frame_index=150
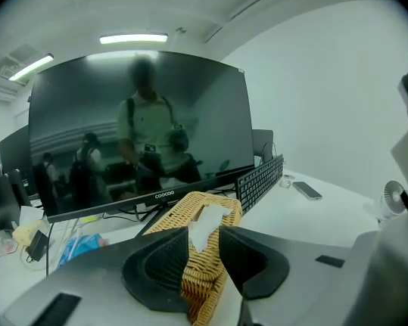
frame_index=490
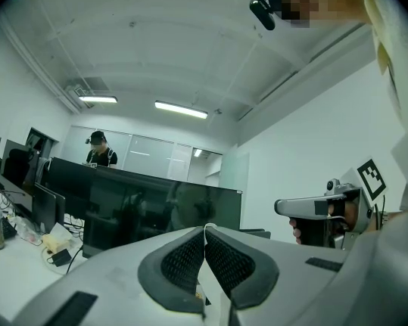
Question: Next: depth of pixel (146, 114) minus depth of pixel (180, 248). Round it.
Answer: 279 cm farther.

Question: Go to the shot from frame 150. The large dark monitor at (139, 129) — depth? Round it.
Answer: About 21 cm from the camera.

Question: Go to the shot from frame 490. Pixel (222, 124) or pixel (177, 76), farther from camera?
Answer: That's pixel (222, 124).

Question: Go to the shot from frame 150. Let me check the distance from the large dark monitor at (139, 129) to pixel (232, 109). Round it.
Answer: Close to 25 cm.

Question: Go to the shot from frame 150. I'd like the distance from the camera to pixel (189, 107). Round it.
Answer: Depth: 26 cm.

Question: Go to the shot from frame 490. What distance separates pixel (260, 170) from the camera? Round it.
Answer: 200 cm.

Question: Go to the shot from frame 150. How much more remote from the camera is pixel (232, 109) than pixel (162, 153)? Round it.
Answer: 8 cm, approximately.

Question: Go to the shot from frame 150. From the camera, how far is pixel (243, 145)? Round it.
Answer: Its depth is about 35 cm.

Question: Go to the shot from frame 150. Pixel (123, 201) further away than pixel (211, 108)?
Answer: No

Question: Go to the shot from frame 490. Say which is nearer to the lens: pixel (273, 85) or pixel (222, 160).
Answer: Pixel (273, 85) is closer.

